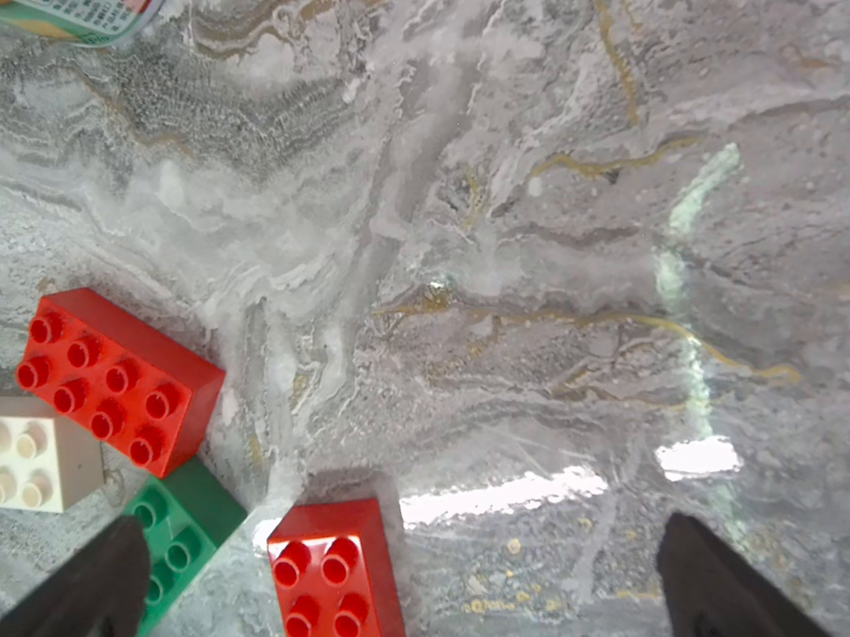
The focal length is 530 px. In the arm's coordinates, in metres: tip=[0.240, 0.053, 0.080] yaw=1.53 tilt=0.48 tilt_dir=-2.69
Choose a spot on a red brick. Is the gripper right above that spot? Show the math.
Red brick: pixel (342, 609)
Spot straight below the gripper: (458, 411)
Error right in the image ≈ -0.031 m
Error up in the image ≈ -0.051 m
Image right, in the arm's axes = (cos(yaw), sin(yaw)) = (cos(1.53), sin(1.53)) = (0.041, 0.999)
Image up, in the arm's axes = (-sin(yaw), cos(yaw)) = (-0.999, 0.041)
Move = error right * image right + error up * image up = -0.031 * (0.041, 0.999) + (-0.051) * (-0.999, 0.041) = (0.050, -0.033) m
Target = tip + move = (0.240, 0.053) + (0.050, -0.033) = (0.290, 0.020) m
Length of the move = sqrt(0.050^2 + (-0.033)^2) = 0.060 m
Lined up (within 0.02 m)? 0.060 >= 0.02, so no
